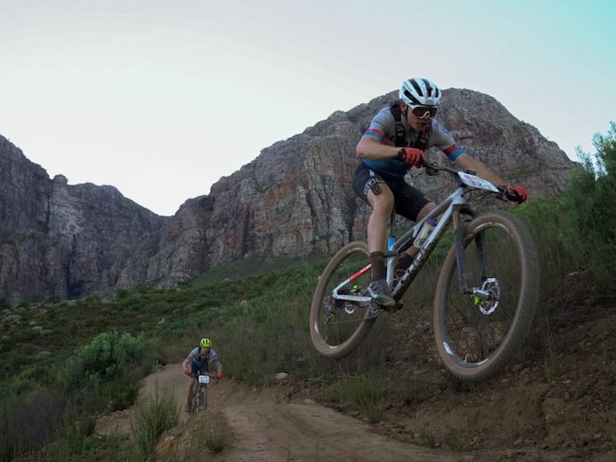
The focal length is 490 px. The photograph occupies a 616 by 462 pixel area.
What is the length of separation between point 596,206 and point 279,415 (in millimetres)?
5083

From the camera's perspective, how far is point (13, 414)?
1049 centimetres

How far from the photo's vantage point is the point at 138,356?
672 inches

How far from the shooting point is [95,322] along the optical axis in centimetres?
2913

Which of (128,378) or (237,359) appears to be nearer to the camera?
(237,359)

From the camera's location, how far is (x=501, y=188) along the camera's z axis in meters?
4.11

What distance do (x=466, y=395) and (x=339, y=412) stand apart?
201cm

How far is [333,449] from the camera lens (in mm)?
5173

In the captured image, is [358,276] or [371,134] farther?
[358,276]

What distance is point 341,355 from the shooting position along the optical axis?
19.9ft

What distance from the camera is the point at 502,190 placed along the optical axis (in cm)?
407

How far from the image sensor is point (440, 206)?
184 inches

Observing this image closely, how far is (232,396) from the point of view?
1156 centimetres

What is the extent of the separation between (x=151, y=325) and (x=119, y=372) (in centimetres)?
1215

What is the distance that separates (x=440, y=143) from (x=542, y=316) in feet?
9.00

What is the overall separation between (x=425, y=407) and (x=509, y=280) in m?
2.08

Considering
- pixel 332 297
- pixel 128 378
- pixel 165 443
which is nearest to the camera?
pixel 165 443

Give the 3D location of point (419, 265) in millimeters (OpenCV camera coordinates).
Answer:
(1088, 337, 4804)

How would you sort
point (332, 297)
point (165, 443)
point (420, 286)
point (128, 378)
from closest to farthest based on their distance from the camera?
point (165, 443) → point (332, 297) → point (420, 286) → point (128, 378)

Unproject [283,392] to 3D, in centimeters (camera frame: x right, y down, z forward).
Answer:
(-49, 317, 975)

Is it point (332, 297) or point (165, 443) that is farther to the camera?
point (332, 297)

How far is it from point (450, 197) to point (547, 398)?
250 cm

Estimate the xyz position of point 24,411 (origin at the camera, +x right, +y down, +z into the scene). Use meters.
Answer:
(-6.17, 3.93, 10.85)
